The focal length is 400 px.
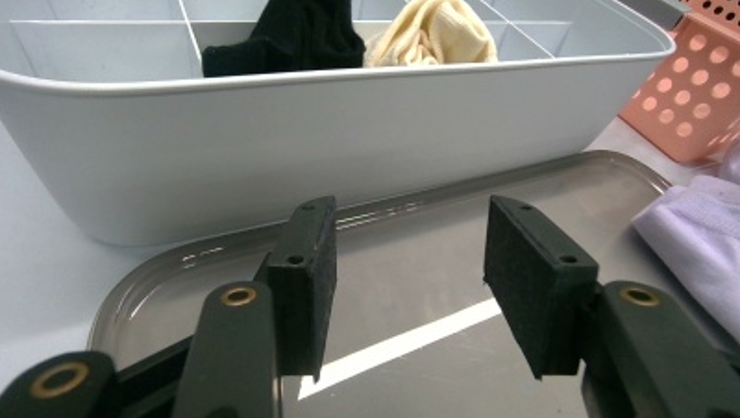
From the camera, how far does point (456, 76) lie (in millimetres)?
147

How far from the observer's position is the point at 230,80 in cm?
11.1

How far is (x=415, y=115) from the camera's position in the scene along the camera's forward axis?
0.509 feet

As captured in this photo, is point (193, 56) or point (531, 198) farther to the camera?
point (531, 198)

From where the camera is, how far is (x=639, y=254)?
21.4 cm

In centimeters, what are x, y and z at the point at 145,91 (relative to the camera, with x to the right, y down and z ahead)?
(-5.8, -3.1, 10.4)

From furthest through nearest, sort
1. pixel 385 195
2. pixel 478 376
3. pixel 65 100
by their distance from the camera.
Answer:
pixel 385 195
pixel 478 376
pixel 65 100

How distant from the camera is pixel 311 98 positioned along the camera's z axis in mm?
128

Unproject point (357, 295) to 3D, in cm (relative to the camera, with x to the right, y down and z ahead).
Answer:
(-0.5, 3.5, 16.4)

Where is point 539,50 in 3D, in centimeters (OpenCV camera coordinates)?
(9.8, -9.2, 23.0)

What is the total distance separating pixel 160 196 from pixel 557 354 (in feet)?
0.415

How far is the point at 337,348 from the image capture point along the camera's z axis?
5.81 inches

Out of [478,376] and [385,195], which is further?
[385,195]

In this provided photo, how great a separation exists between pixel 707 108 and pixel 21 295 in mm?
374

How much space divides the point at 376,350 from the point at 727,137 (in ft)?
0.974

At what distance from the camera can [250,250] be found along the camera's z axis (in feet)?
0.546

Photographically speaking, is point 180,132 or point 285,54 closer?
point 180,132

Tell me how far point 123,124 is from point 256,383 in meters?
0.092

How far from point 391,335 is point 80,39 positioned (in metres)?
0.167

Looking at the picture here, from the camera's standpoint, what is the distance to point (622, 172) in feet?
0.846

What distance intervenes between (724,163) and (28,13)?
411mm

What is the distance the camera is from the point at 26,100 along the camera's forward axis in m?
0.100

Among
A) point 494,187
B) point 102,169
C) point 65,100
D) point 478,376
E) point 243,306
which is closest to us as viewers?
point 243,306
